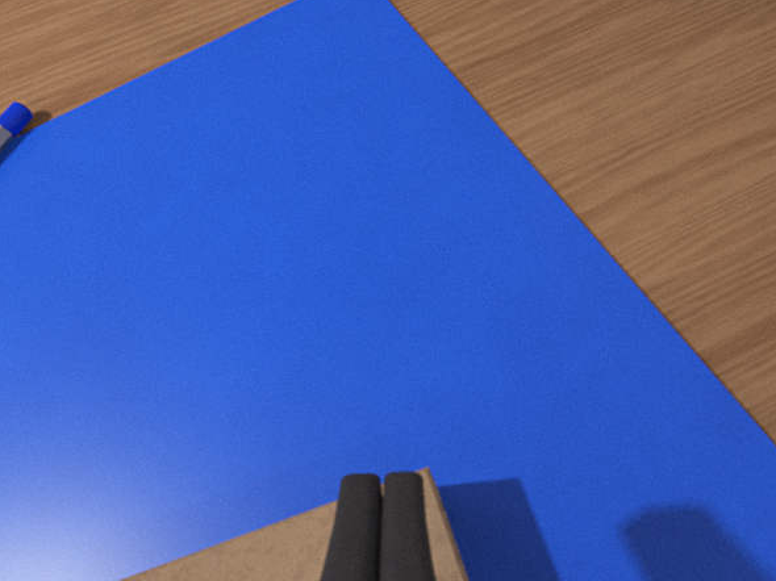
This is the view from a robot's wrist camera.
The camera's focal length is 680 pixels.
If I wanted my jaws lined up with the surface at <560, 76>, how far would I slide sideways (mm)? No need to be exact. 56 to the right
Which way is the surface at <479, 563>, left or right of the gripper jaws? right
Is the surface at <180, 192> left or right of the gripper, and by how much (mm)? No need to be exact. 71 to the left
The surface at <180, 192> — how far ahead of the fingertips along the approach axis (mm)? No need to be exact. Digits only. 127
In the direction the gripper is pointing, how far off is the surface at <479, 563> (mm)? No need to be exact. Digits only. 22
